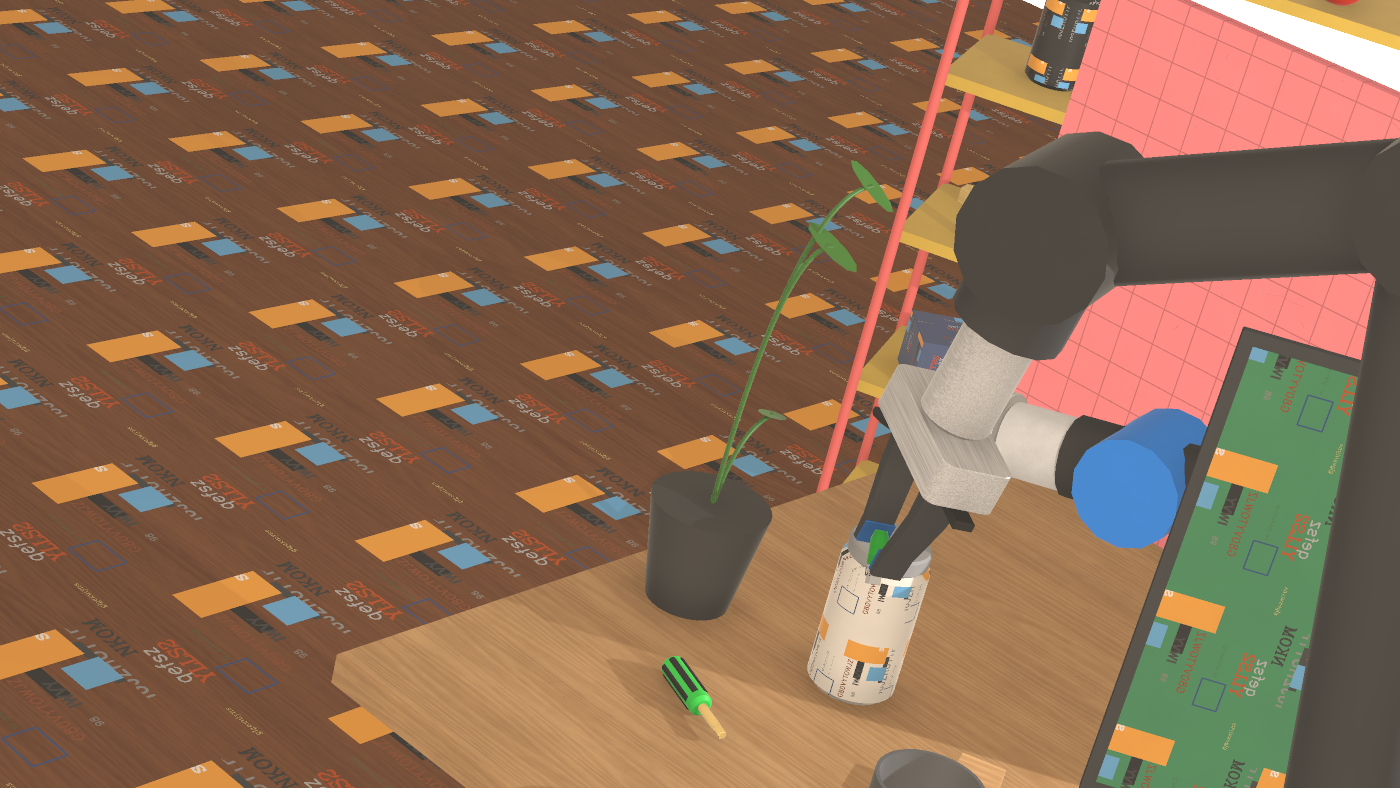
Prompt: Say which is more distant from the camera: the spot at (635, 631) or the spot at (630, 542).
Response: The spot at (630, 542)

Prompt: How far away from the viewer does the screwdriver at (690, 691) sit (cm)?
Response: 201 cm

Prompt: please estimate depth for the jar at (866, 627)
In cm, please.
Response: 205 cm

